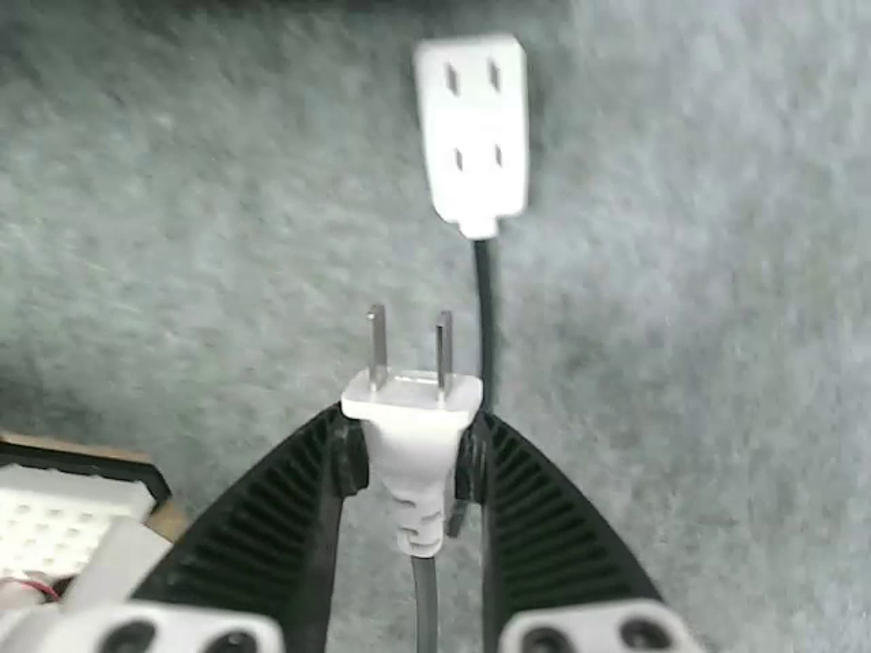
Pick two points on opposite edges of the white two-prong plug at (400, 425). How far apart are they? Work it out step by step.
Real span ≈ 2.4 cm
Endpoints: (343, 410), (459, 441)
Span in pixels = √((459 - 343)² + (441 - 410)²) = 120 px
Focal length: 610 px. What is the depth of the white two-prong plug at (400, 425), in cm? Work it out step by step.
Depth = focal length × real span / span in pixels = 610 × 2.4 / 120 = 12.2 cm
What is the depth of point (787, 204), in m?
0.211
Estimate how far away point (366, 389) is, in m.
0.126
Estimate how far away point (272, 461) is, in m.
0.106
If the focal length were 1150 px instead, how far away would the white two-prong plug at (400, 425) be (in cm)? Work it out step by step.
Depth = focal length × real span / span in pixels = 1150 × 2.4 / 120 = 23.0 cm
